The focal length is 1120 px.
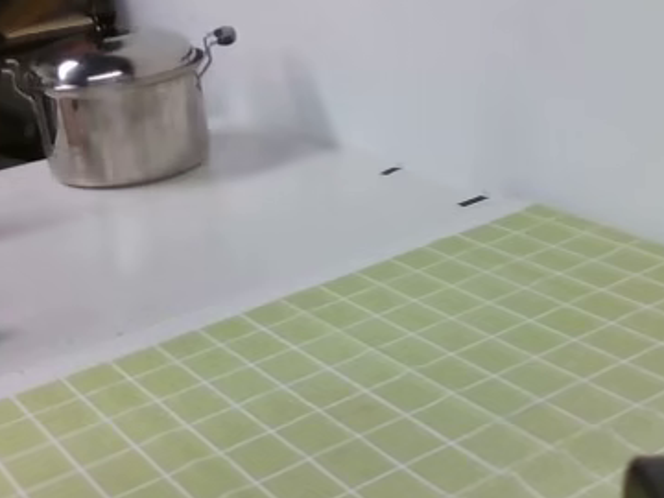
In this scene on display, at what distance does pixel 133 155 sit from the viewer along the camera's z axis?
4.529 feet

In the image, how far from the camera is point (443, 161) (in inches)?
49.42

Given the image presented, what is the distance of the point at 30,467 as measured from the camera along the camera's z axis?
0.726 metres

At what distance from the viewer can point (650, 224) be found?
1011 millimetres

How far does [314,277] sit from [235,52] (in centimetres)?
67.9

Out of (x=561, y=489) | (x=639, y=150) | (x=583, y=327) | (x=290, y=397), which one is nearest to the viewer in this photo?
(x=561, y=489)

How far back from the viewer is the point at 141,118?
137.0 centimetres

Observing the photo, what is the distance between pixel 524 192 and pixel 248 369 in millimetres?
435

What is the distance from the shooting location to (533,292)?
0.922 meters

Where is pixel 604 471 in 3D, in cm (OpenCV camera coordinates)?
(16.3, 13.3, 66.9)

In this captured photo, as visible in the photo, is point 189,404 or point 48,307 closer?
point 189,404

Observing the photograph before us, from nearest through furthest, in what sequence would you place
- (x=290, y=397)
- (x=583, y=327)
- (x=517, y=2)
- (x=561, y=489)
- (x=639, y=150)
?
(x=561, y=489) < (x=290, y=397) < (x=583, y=327) < (x=639, y=150) < (x=517, y=2)

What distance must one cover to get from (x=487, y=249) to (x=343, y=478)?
387 mm

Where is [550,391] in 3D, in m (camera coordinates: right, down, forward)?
(0.150, 0.098, 0.766)

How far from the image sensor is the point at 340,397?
783 mm

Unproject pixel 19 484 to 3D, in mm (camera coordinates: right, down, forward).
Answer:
(-198, 149, 707)

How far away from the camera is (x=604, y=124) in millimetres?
1030

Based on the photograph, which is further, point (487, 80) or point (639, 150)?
point (487, 80)

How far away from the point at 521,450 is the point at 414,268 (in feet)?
1.043

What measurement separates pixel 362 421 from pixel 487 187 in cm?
50.8

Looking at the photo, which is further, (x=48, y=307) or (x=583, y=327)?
(x=48, y=307)

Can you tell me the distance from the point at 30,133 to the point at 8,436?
1.207 metres

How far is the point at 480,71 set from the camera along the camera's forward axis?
1162 millimetres
